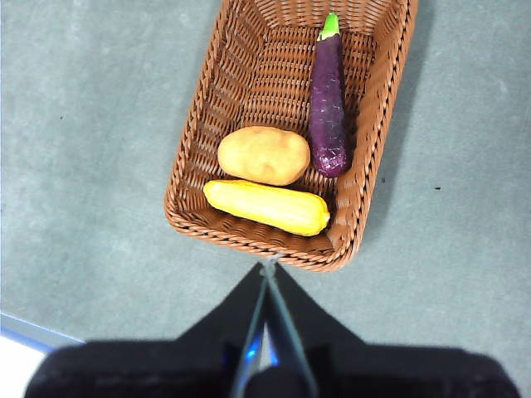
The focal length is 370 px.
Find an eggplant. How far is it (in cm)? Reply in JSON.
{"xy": [328, 104], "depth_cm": 36.5}
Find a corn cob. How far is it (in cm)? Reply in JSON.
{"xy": [266, 206], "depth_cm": 35.7}
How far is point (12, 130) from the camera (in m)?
0.490
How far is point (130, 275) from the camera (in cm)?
42.6
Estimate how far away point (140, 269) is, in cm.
42.5
